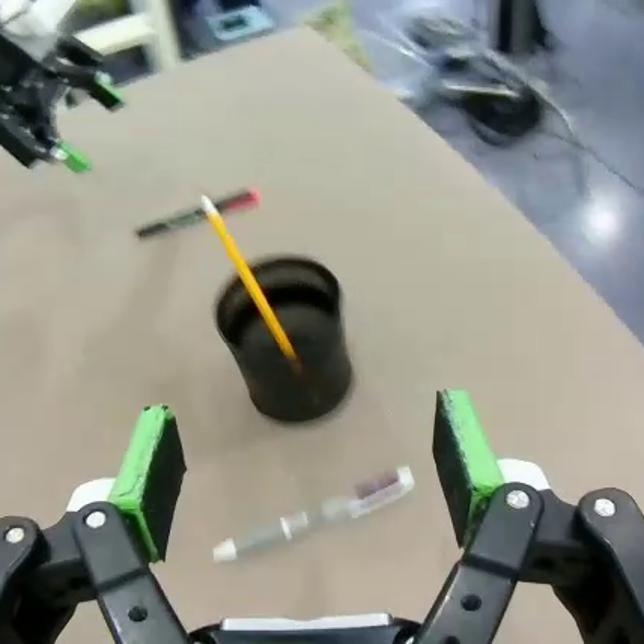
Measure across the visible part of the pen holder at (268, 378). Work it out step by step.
Physical span ≈ 12.0 cm
Edges: (271, 258), (294, 423)
Span in pixels = √((294 - 271)² + (423 - 258)²) = 167 px
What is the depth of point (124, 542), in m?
0.090
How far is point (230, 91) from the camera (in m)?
0.703
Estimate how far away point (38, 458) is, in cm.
40.0
